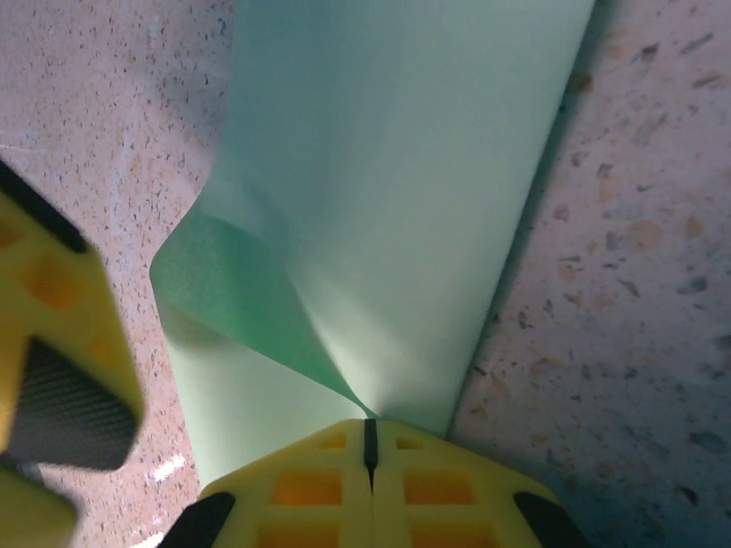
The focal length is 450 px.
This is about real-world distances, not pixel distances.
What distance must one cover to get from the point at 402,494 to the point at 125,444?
0.157ft

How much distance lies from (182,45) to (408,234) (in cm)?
11.0

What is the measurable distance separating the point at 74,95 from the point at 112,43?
0.049 m

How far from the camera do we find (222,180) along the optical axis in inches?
5.08

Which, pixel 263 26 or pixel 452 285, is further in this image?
pixel 263 26

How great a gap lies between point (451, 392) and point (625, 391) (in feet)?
0.097

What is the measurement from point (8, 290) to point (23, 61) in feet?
0.918

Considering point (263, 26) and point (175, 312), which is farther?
point (175, 312)

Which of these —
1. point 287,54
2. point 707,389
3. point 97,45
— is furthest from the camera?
point 97,45

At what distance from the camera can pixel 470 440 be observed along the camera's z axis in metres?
0.082

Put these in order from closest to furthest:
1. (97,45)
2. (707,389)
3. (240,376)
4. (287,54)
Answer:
(707,389) < (287,54) < (240,376) < (97,45)

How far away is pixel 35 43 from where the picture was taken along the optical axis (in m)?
0.245

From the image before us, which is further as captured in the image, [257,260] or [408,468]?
[257,260]

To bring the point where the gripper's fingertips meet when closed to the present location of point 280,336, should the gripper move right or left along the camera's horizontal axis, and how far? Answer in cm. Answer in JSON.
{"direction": "left", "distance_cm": 2.4}

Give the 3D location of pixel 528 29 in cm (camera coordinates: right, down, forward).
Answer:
(2.5, -3.9, 6.9)

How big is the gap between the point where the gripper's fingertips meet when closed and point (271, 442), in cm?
4.1

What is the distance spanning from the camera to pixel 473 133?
7.7 cm

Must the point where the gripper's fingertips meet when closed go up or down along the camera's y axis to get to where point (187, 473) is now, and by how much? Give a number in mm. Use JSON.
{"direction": "down", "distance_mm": 34}

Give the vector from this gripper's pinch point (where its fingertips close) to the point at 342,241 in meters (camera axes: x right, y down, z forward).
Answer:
(-0.007, -0.043, 0.004)

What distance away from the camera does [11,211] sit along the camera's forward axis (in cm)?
7.7

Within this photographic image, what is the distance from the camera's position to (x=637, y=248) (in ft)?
0.206

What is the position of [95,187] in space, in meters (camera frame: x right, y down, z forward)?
(-0.122, -0.041, 0.198)

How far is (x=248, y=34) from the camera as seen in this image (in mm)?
118

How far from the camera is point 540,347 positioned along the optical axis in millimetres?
73

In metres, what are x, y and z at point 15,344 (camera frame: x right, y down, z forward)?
(-0.052, 0.010, 0.065)

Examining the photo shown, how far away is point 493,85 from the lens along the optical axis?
0.074 metres

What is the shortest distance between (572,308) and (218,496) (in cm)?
5.9
